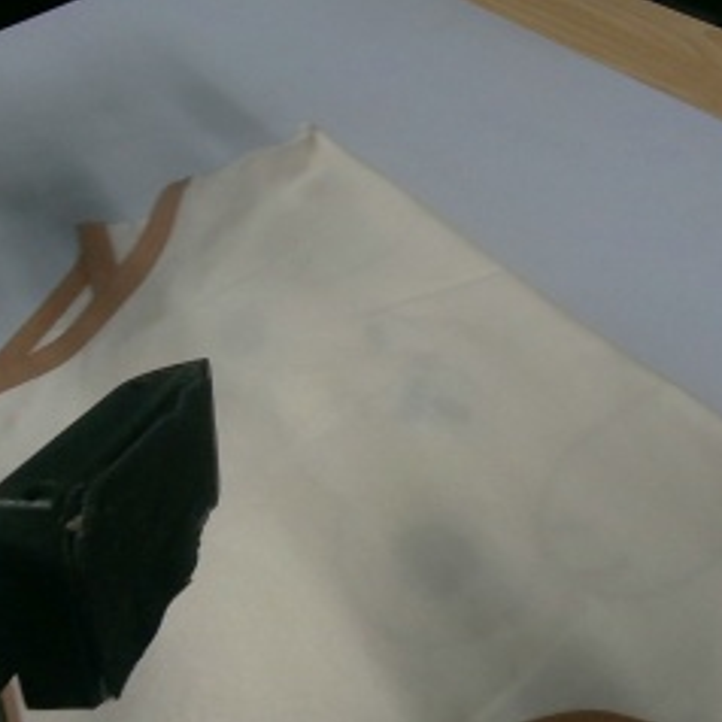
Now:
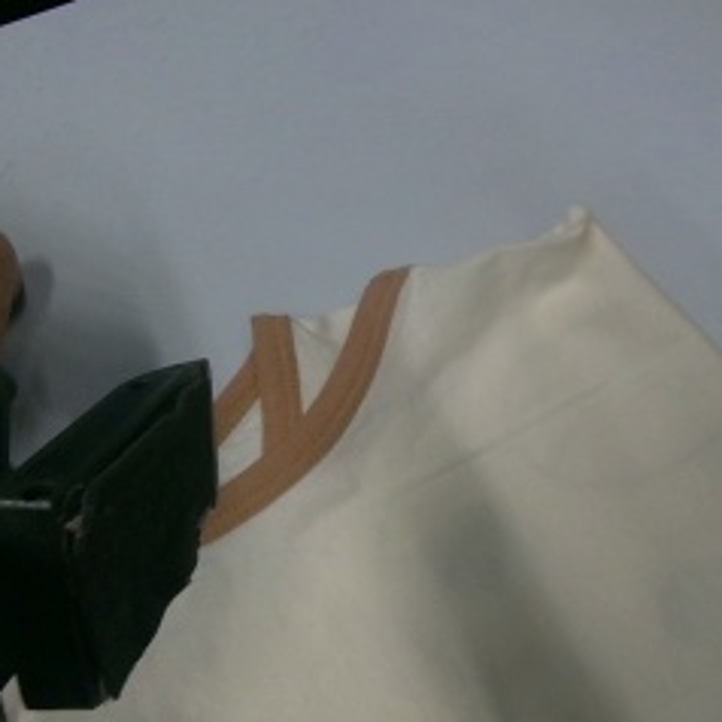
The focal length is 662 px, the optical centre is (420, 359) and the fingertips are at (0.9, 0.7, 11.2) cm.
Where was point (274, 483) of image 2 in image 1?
[77, 344]
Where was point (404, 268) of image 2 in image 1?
[185, 180]
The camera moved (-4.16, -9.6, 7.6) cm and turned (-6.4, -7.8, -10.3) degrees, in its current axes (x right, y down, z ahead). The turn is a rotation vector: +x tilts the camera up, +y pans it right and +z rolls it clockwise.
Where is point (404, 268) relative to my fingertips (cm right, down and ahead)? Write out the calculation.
Same point in image 1: (185, 180)
Lens distortion: small
Without the rotation = (185, 180) rotated by (6.4, 7.8, 10.3) degrees = (317, 74)
Parallax in y = 74 - 268 = -194 px
Pixels from centre = 74 - 359 = -285 px
Depth = (focal length * move down - pixels from centre * move ahead) / parallax = (662 * (-9.6) - (-285) * 7.6) / (-194) = (-6355.2 - (-2166)) / (-194) = -4189.2 / (-194) = 21.6 cm
Right of the camera = (x - centre x) * depth / focal length = (404 - 420) * 21.6 / 662 = -0.5 cm
Down from the camera = (y - centre y) * depth / focal length = (268 - 359) * 21.6 / 662 = -3.0 cm
From the fingertips = (right, down, depth) - fingertips = (-0.5, -3.0, 21.6) - (0.9, 0.7, 11.2) = (-1.4, -3.7, 10.4) cm
Between the fingers? no
